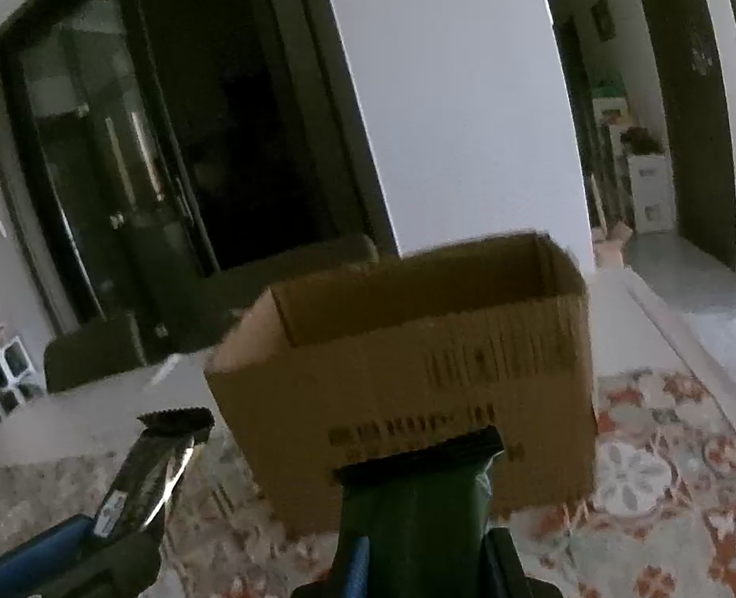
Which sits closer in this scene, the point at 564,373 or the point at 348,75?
the point at 564,373

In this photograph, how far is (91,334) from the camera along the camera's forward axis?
37.70 inches

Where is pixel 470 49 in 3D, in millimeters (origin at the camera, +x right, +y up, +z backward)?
(262, 736, -1248)

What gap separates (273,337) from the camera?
1.291 ft

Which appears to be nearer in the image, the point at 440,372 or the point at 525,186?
the point at 440,372

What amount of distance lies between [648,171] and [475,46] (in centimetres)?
239.2

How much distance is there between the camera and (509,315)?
0.784 ft

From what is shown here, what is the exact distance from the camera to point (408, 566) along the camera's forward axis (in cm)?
9.9

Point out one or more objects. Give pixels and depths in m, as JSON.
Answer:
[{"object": "dark green packet", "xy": [414, 563], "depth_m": 0.099}]

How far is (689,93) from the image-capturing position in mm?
2347

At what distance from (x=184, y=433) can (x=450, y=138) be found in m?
1.333

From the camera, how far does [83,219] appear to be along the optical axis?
1.784 meters

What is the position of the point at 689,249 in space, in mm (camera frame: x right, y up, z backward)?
(2063, 442, -2690)

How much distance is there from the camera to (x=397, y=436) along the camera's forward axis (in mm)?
278

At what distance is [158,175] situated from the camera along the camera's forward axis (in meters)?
1.667

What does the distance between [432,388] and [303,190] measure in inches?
59.16

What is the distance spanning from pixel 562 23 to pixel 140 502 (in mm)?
4686

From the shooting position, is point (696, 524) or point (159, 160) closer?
point (696, 524)
